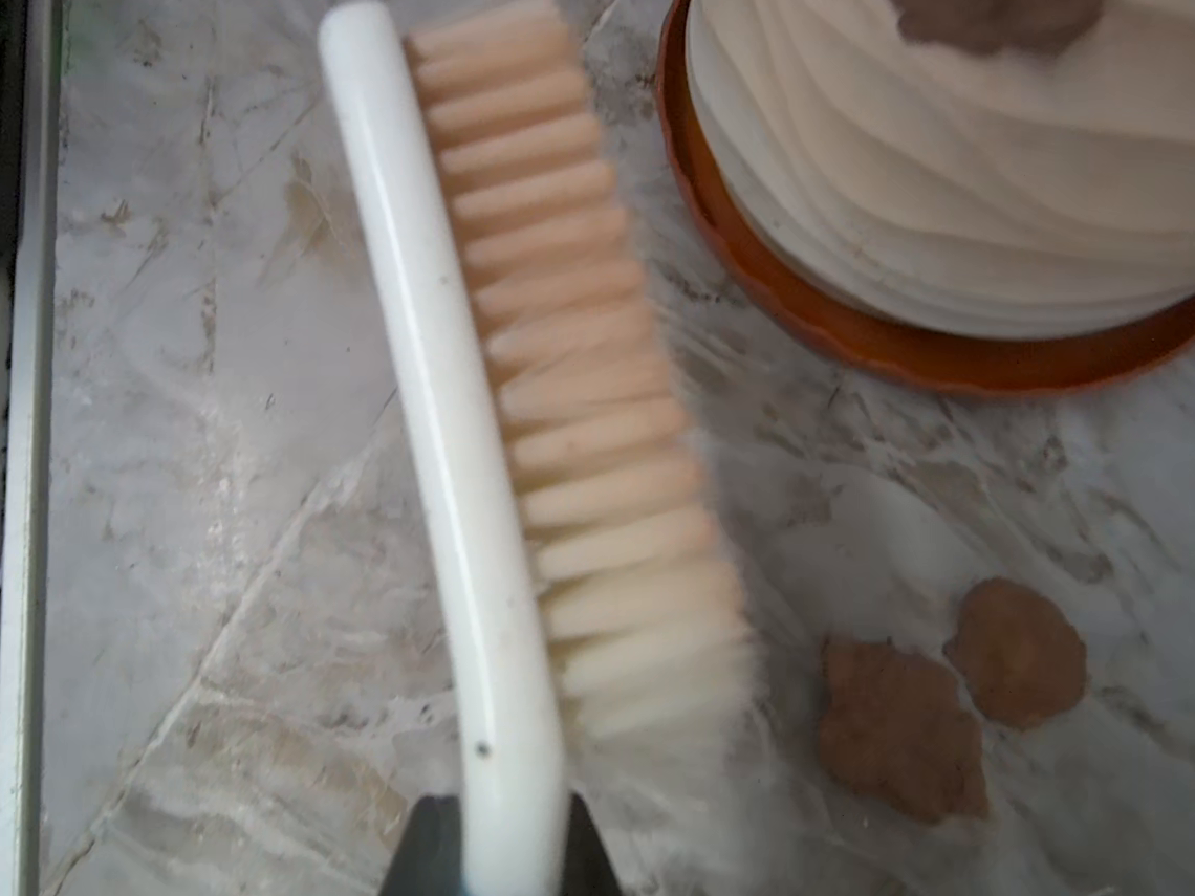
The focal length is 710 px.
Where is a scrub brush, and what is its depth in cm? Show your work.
Pixel: (493, 222)
Endpoints: (428, 530), (703, 492)
Size in the image = √((703 − 428)² + (530 − 492)²) = 278 px
True size ≈ 2.9 cm
Distance = focal length × true size ÷ size in the image = 710 × 2.9 ÷ 278 = 7.4 cm
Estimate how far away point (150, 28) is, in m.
0.30
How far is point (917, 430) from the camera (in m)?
0.24
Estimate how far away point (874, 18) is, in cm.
15.1
